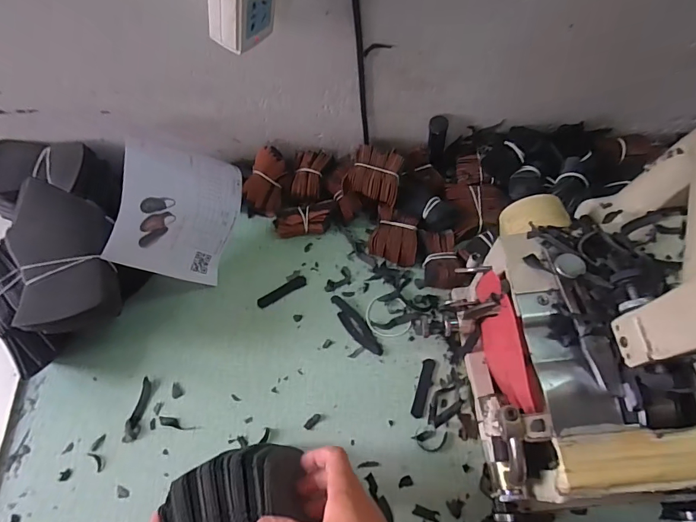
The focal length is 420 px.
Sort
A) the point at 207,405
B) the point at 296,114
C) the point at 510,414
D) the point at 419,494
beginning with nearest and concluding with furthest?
the point at 510,414 < the point at 419,494 < the point at 207,405 < the point at 296,114

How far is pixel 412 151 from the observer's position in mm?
570

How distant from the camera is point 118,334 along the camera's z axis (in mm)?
503

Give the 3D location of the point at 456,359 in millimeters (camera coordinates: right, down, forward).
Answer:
(124, 112, 481)

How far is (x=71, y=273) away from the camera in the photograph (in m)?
0.407

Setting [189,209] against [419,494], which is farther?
[189,209]

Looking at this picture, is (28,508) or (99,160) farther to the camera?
(99,160)

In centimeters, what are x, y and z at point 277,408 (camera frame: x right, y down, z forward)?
(-7.8, 16.5, 46.8)

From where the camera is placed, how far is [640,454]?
312 millimetres

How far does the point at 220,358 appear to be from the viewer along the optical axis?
49.5 centimetres

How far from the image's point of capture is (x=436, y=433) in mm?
449

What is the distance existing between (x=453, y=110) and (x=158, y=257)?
39.2 cm

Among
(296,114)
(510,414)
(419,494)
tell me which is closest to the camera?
(510,414)

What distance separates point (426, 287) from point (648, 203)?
0.790 ft

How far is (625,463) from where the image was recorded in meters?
0.310

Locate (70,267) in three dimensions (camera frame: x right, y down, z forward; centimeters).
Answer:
(-27.1, 0.6, 41.0)

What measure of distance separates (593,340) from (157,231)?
432 mm

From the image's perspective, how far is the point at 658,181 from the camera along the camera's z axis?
377 millimetres

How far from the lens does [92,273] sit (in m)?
0.406

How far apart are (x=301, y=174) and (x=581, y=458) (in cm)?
42.7

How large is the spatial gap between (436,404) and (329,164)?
33.0cm

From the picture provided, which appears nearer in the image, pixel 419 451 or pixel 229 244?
pixel 419 451

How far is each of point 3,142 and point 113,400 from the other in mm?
349
